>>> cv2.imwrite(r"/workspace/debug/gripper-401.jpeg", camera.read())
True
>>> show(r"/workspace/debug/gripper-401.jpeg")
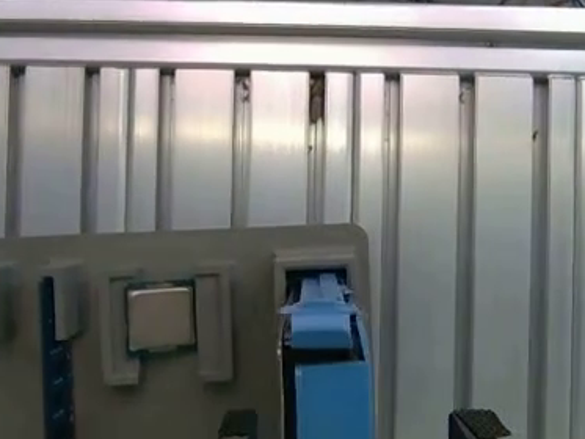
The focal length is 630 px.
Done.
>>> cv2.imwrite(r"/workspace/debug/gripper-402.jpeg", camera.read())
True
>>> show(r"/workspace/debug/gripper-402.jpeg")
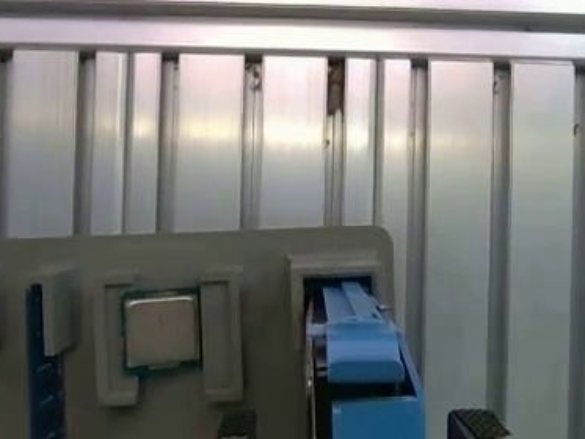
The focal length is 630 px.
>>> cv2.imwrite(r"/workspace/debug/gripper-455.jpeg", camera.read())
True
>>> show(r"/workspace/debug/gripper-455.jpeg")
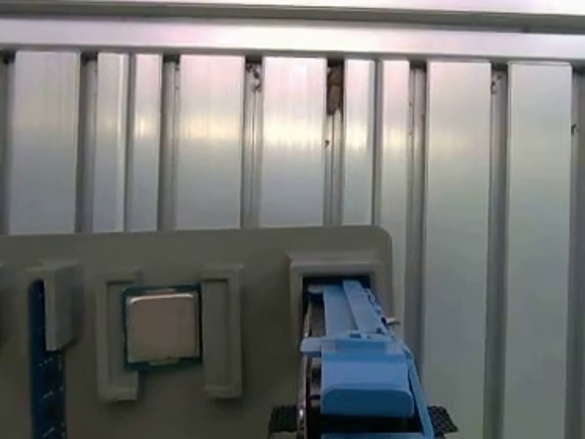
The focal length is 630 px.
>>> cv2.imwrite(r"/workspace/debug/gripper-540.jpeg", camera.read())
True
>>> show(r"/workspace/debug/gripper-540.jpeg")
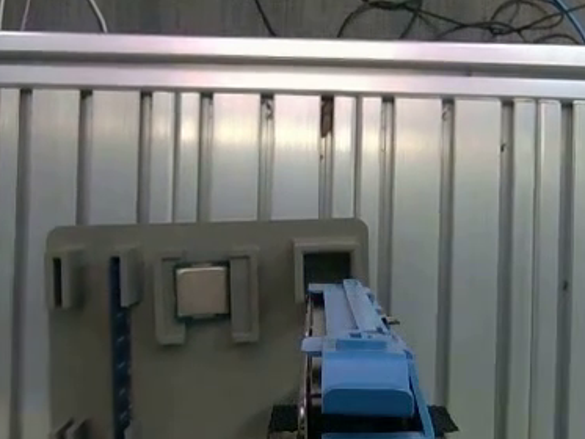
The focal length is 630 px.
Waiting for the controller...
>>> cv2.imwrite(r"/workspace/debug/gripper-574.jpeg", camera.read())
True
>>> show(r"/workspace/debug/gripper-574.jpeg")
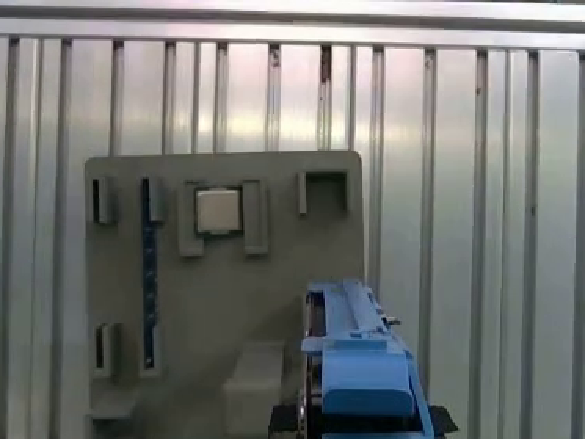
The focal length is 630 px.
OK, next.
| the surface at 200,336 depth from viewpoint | 47.1 cm |
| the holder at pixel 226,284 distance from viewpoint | 47.0 cm |
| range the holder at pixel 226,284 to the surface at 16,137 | 19.8 cm |
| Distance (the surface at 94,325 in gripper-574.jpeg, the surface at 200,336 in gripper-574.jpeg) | 7.9 cm |
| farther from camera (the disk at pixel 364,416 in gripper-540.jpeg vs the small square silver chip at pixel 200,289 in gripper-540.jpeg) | the small square silver chip |
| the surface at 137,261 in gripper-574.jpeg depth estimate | 47.1 cm |
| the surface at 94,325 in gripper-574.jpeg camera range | 47.4 cm |
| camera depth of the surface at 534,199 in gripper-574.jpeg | 47.5 cm |
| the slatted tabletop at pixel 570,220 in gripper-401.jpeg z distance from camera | 32.8 cm |
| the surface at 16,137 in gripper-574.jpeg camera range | 48.1 cm |
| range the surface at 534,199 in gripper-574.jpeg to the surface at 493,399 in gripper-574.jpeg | 15.6 cm |
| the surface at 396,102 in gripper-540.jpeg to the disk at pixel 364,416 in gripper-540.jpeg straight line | 31.4 cm |
